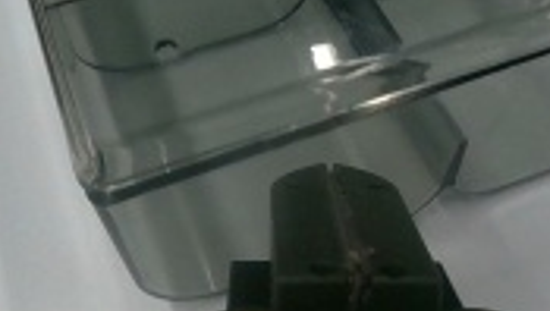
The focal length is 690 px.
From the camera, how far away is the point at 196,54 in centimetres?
16.3

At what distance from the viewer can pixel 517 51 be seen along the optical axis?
0.104 meters

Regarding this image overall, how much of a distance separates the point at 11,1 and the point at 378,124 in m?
0.121

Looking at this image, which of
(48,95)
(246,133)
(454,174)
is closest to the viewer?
(246,133)

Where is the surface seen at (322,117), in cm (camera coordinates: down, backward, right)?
(-0.5, -9.7, 0.7)

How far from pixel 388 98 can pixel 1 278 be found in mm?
86

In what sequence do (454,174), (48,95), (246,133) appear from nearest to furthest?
(246,133) → (454,174) → (48,95)

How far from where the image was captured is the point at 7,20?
17.6 cm

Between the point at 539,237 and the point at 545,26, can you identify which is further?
the point at 539,237

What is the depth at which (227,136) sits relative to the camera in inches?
3.72

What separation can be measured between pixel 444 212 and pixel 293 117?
5.6 cm

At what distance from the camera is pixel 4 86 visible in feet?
0.538

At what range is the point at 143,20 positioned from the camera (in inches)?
6.64

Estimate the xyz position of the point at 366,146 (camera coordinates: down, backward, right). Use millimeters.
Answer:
(-1, -93, 12)

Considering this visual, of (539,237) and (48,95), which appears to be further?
(48,95)

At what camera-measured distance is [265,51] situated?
16.3 cm

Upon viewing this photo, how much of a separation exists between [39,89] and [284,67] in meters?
0.059

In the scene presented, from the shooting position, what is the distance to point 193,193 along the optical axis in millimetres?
96

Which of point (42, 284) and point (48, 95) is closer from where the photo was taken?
point (42, 284)

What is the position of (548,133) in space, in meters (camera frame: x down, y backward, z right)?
(-0.004, -0.129, 0.051)

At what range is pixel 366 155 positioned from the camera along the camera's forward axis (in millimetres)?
94

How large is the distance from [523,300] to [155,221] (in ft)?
0.240

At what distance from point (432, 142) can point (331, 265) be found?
4.5cm
